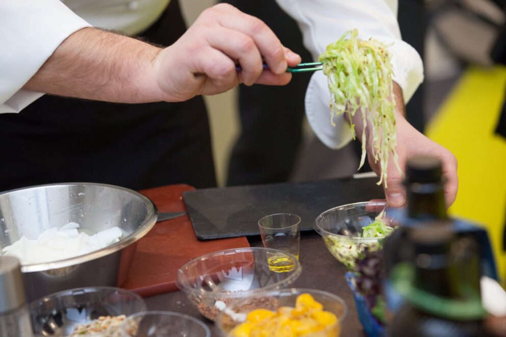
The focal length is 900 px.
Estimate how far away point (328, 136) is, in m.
1.332
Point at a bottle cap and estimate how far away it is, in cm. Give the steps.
Location: (423, 170)
Edges: (406, 170), (441, 169)
Span in the image = sqrt((441 - 406)^2 + (170 - 169)^2) = 35 px
True span ≈ 2.8 cm
Distance = focal length * true span / span in the image = 900 * 2.8 / 35 = 72.0 cm
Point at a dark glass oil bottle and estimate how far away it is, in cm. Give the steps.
Location: (417, 206)
Edges: (387, 275), (435, 158)
Span in the image = sqrt((435 - 387)^2 + (275 - 158)^2) = 126 px
True span ≈ 10.0 cm
Distance = focal length * true span / span in the image = 900 * 10.0 / 126 = 71.4 cm
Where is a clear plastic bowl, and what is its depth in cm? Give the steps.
Location: (235, 277)
Edges: (180, 288), (298, 262)
Span in the image = sqrt((298 - 180)^2 + (288 - 262)^2) = 121 px
True span ≈ 12.8 cm
Distance = focal length * true span / span in the image = 900 * 12.8 / 121 = 95.2 cm
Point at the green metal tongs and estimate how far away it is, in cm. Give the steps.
Location: (297, 67)
Edges: (235, 68), (322, 66)
Span in the image = sqrt((322 - 235)^2 + (68 - 66)^2) = 87 px
True span ≈ 10.1 cm
Distance = focal length * true span / span in the image = 900 * 10.1 / 87 = 104.5 cm
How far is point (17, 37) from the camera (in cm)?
105.1
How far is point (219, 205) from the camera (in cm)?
121.0
